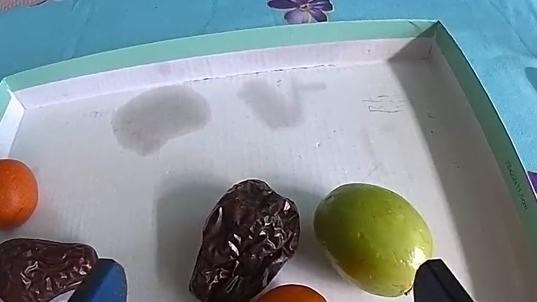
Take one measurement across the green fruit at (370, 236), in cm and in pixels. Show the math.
True size: about 3.7 cm
Edge pixels: (344, 276), (399, 195)
Apparent size = sqrt((399 - 344)^2 + (276 - 195)^2) = 98 px
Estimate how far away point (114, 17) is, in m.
0.290
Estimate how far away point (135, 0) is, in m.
0.302
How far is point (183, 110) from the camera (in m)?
0.223
